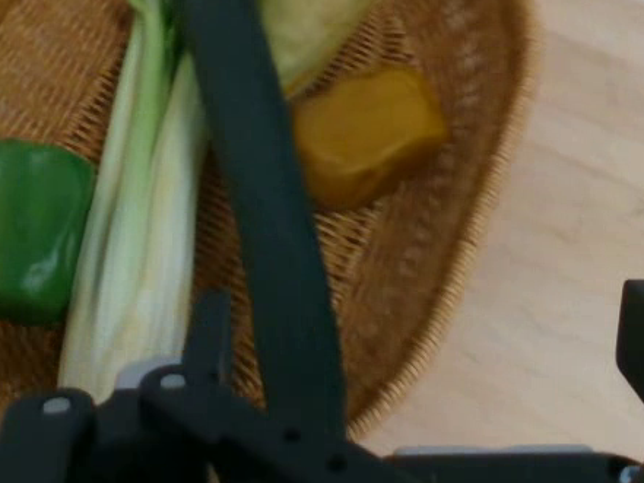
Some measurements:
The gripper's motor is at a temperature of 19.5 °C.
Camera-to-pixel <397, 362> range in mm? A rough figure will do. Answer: 377 millimeters
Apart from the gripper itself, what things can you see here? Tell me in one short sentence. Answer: I can see a wicker basket on a pale wooden surface, holding a green pepper, a pale leek-like stalk, a yellow-brown lump, a pale green item and a long dark strip.
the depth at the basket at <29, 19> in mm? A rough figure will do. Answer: 449 millimeters
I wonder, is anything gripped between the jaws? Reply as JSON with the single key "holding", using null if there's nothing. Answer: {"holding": null}
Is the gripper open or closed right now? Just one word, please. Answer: Open
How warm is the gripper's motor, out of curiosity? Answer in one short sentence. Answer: The gripper's motor is at 19.5 °C.
